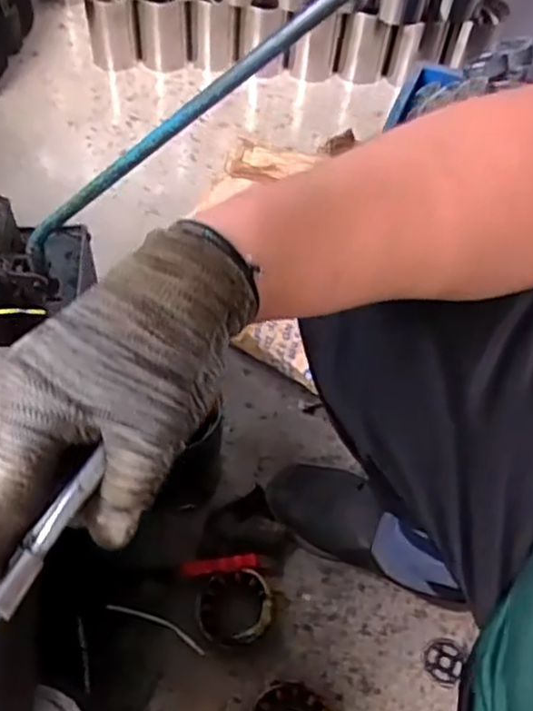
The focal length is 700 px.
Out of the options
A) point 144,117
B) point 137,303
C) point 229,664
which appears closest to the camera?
point 137,303

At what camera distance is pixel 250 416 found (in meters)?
0.934

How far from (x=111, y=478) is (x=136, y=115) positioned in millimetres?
1120

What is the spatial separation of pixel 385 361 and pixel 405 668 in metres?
0.447

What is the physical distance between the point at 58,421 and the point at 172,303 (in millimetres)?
66

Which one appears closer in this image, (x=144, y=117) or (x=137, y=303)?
(x=137, y=303)

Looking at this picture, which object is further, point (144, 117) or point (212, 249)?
point (144, 117)

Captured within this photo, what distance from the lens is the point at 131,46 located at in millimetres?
1312

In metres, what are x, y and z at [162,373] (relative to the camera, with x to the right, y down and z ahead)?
(-0.043, 0.008, 0.277)

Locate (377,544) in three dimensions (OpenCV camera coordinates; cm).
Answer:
(11.7, 20.8, 76.5)

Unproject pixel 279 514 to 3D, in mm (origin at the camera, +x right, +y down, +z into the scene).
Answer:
(12, 192, 833)

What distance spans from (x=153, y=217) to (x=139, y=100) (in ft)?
0.914

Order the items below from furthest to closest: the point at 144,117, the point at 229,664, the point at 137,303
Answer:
1. the point at 144,117
2. the point at 229,664
3. the point at 137,303

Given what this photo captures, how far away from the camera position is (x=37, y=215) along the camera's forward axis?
1.262 meters

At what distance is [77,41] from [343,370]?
1161mm

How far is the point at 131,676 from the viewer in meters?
0.728

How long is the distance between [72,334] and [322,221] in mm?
131

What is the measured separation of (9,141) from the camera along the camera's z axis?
123.0 cm

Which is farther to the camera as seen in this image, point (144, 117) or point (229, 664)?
point (144, 117)

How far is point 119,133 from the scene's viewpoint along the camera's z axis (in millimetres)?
1254

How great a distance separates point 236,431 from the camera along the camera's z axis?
91.8cm

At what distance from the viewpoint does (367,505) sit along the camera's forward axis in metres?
0.807

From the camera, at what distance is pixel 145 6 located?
1.259 meters
